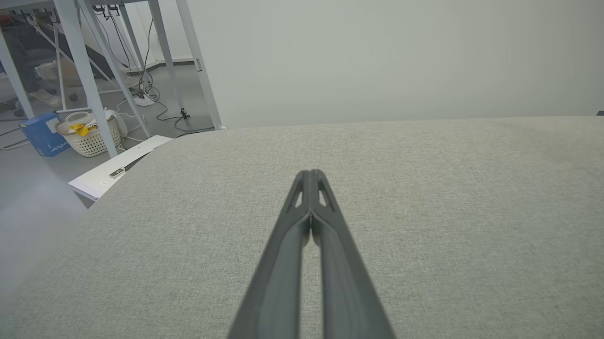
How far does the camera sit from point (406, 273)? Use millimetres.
Approximately 191 mm.
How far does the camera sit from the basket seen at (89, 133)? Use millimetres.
Approximately 1067 mm.
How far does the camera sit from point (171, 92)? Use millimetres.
Approximately 1837 mm.
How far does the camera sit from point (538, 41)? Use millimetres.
Approximately 534 mm.
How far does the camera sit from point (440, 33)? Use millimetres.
Approximately 517 mm.
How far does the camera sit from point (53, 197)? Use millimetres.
Approximately 949 mm.
